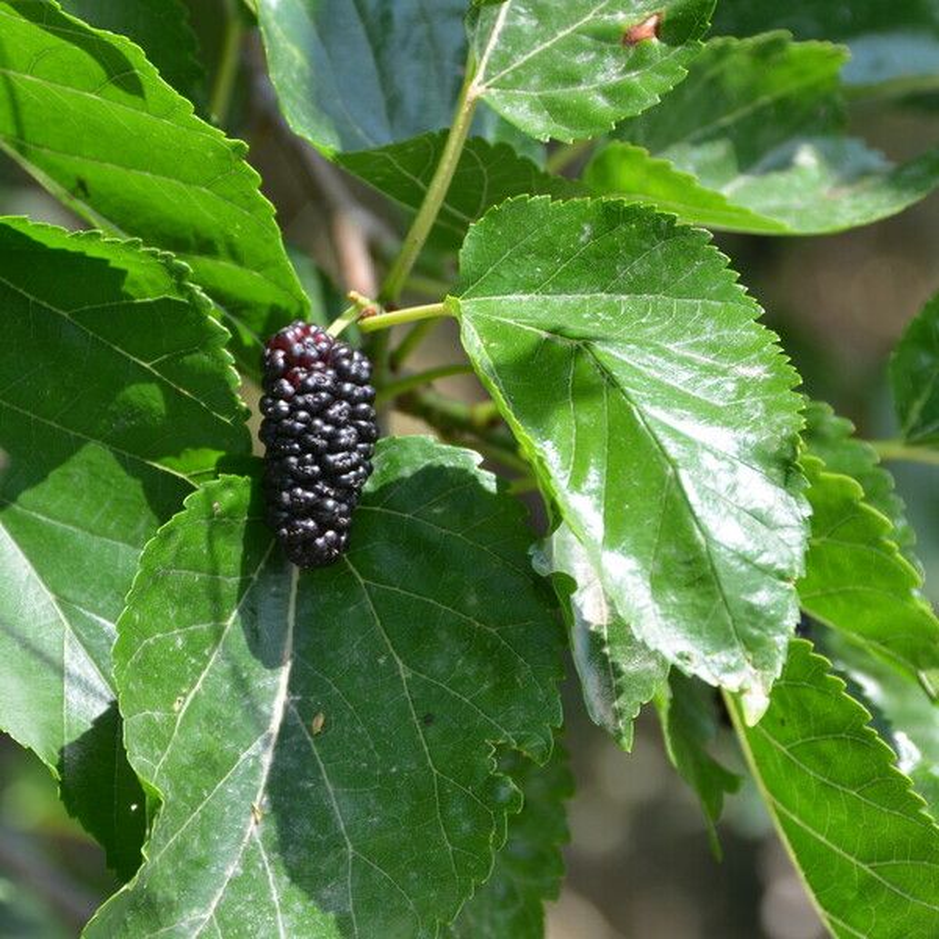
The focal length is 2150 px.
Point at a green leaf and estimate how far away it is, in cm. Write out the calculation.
Pixel: (648, 420)
Endpoints: (536, 199), (770, 683)
Apparent size = √((770 - 536)² + (683 - 199)²) = 538 px
True size ≈ 5.9 cm
Distance = focal length × true size / apparent size = 2150 × 5.9 / 538 = 23.6 cm
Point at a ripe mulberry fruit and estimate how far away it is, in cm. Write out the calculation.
Pixel: (315, 440)
Endpoints: (315, 327), (315, 565)
Apparent size = 565 - 327 = 238 px
True size ≈ 2.7 cm
Distance = focal length × true size / apparent size = 2150 × 2.7 / 238 = 24.4 cm
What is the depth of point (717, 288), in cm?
24.1
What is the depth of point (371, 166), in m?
0.263
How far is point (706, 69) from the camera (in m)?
0.309
